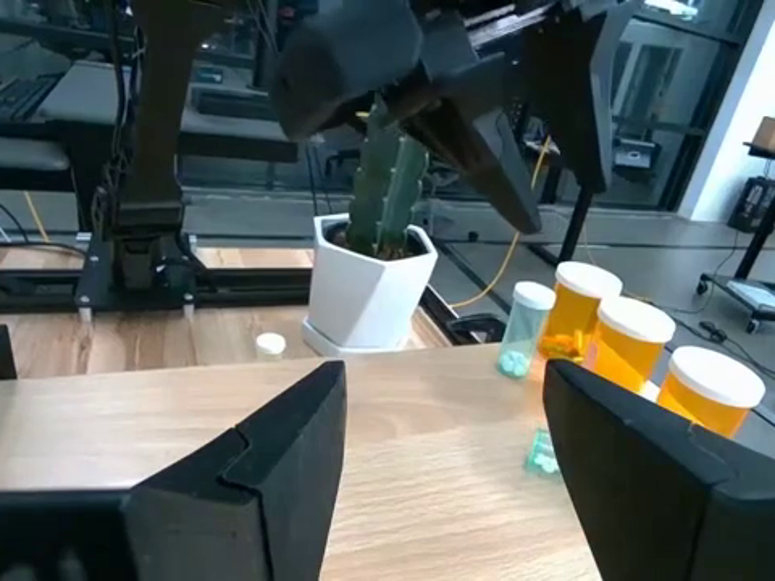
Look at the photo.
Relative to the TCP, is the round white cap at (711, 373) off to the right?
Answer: Yes.
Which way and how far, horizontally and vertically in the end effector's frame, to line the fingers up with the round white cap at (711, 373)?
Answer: 14.8 centimeters right, 7.9 centimeters down.
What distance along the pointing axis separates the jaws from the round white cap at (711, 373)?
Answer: 14.3 centimeters.
